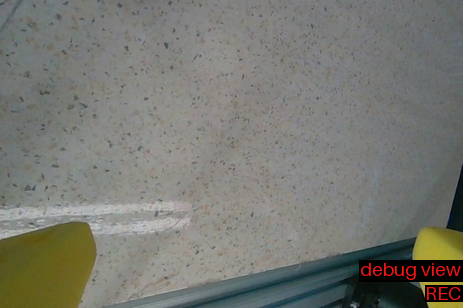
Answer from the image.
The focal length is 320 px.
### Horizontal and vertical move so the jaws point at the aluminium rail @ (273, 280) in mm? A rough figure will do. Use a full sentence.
The sideways and vertical offset from the gripper's axis to the aluminium rail @ (273, 280) is 23mm right and 240mm down.

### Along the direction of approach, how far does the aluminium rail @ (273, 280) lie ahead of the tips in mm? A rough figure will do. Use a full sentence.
The axial distance from the jaws to the aluminium rail @ (273, 280) is 169mm.

